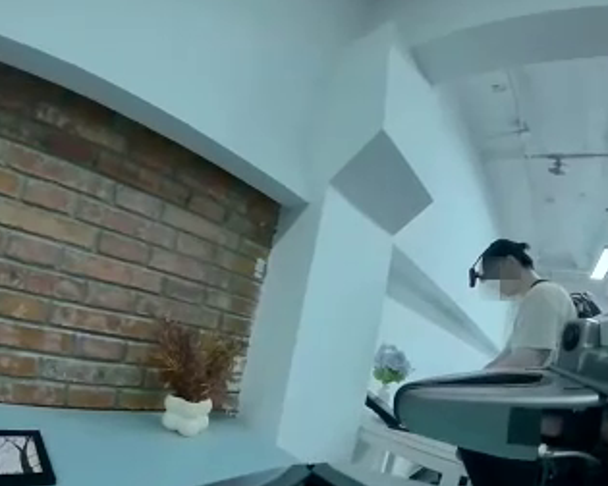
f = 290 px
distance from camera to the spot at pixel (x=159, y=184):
27.7 inches
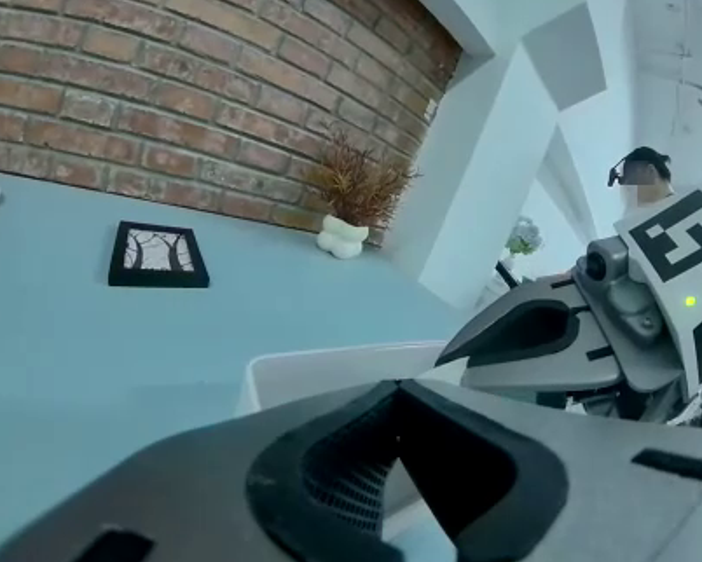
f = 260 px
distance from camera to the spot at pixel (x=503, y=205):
29.6 inches
